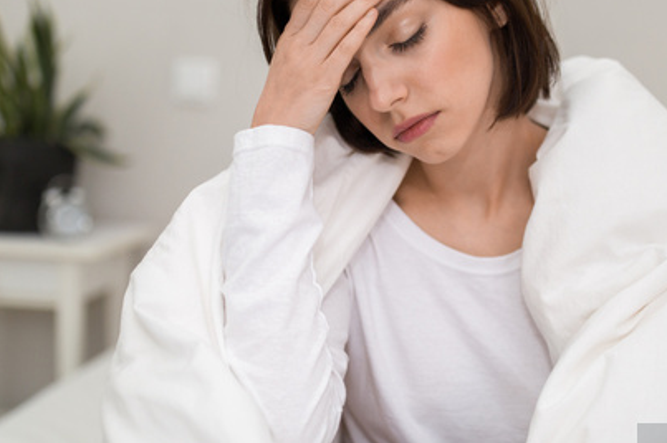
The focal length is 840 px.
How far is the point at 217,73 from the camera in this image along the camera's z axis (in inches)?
85.0

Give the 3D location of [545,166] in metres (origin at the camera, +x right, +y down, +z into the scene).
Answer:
(0.26, -0.07, 1.03)

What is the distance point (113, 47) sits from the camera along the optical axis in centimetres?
222

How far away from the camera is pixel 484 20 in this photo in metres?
1.03

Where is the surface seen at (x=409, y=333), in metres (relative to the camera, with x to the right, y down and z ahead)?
(0.10, 0.15, 1.11)

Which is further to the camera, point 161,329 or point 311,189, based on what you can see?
point 311,189

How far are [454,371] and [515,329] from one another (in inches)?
3.9

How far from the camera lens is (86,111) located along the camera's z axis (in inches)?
88.4

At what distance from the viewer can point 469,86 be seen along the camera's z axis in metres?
1.01

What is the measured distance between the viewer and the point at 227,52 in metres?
2.14

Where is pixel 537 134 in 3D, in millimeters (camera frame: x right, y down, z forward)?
(298, -127, 1217)

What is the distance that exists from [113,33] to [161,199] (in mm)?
446

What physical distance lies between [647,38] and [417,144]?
3.71 feet

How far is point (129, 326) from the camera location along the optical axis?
36.1 inches

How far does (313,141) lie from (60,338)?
45.2 inches

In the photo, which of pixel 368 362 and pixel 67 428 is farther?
pixel 67 428

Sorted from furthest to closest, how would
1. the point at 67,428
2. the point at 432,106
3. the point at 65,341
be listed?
the point at 65,341 → the point at 67,428 → the point at 432,106

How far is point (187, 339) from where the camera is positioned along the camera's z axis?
85 centimetres

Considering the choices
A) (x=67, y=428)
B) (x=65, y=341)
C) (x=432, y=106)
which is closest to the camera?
(x=432, y=106)

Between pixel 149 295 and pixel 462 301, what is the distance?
419mm

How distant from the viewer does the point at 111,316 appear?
221 centimetres

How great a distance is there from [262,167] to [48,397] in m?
0.83
